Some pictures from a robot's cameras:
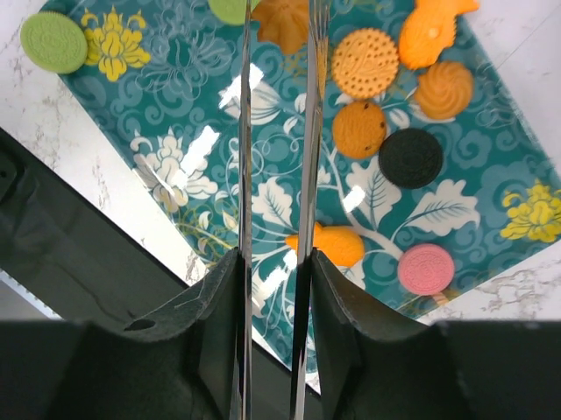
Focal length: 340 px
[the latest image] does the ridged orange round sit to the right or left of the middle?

right

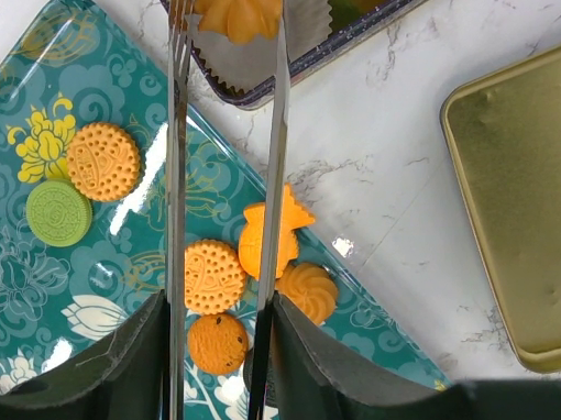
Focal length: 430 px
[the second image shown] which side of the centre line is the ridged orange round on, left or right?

left

